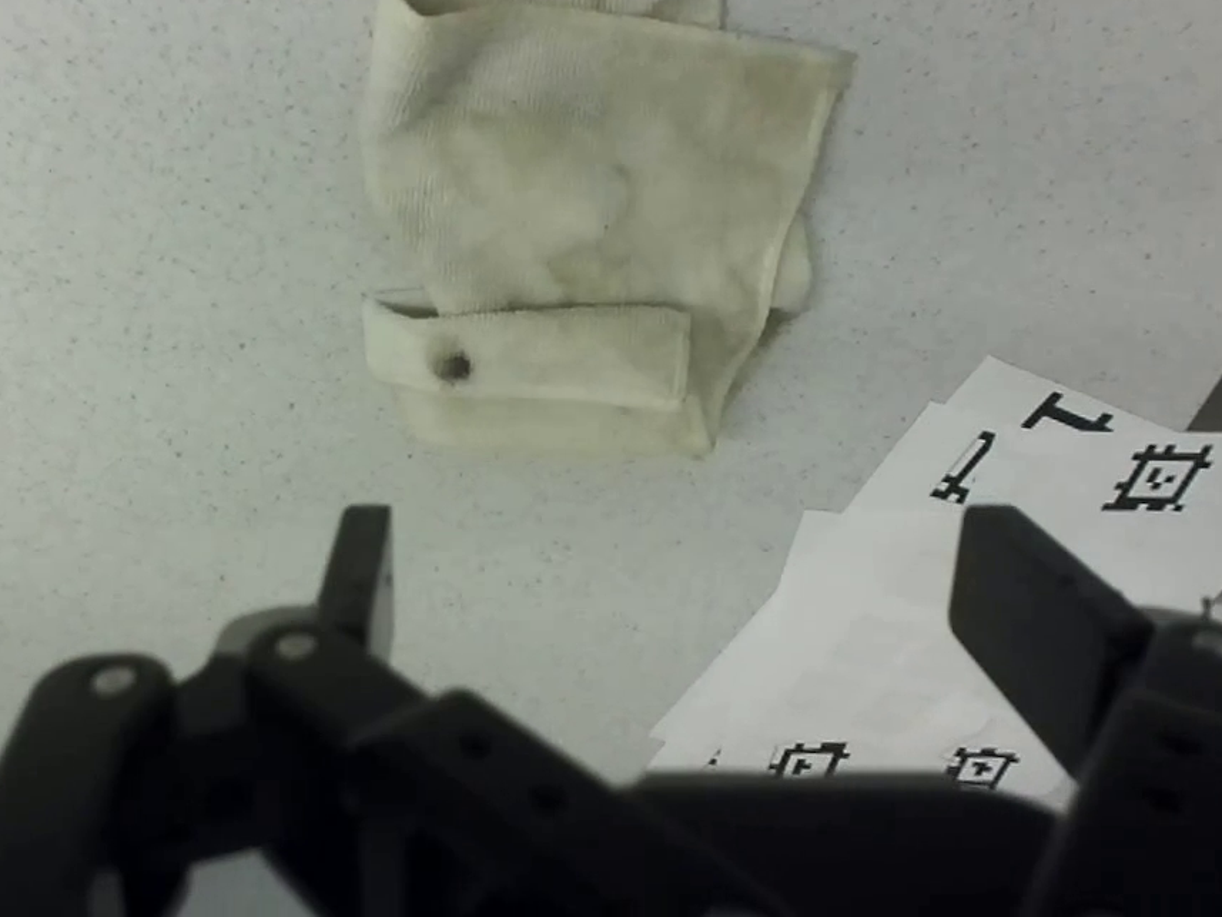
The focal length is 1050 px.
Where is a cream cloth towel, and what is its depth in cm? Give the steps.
Position in the image: (592, 134)
Edge pixels: (367, 180), (809, 180)
Apparent span = 809 − 367 = 442 px
Real span ≈ 15.5 cm
Depth = focal length × real span / apparent span = 1050 × 15.5 / 442 = 36.8 cm
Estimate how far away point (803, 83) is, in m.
0.351
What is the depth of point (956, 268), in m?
0.408
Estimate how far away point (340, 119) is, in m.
0.361
